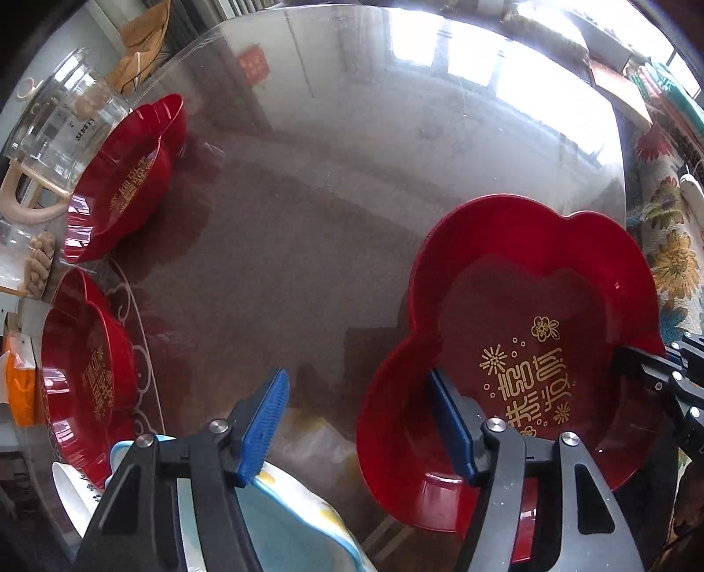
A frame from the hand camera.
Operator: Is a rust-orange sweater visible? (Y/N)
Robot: N
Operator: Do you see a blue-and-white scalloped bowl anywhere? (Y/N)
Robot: Y
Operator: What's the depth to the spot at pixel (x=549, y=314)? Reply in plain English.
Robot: By my estimate, the spot at pixel (x=549, y=314) is 11.8 cm from the camera.
